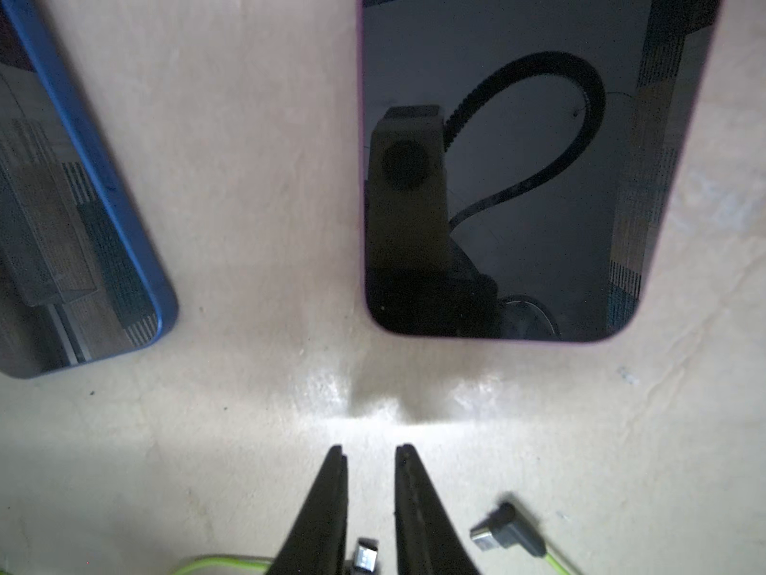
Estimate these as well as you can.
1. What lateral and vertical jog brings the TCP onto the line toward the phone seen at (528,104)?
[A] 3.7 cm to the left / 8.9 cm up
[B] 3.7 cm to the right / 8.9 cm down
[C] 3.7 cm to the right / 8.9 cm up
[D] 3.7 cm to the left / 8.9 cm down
C
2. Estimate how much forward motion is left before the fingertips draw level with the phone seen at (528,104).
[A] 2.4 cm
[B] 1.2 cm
A
